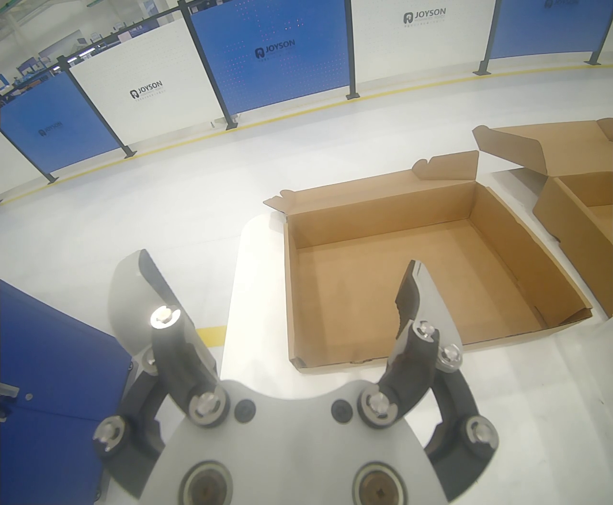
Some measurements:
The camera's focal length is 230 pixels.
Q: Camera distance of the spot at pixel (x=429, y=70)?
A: 2.41 meters.
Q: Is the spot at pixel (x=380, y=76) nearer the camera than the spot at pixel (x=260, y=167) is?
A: No.
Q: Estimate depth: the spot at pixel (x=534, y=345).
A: 0.25 meters.
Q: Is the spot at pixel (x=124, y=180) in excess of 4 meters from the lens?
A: No.
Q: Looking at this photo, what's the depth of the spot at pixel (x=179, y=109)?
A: 2.66 meters.
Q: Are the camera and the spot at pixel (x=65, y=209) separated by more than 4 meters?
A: No.
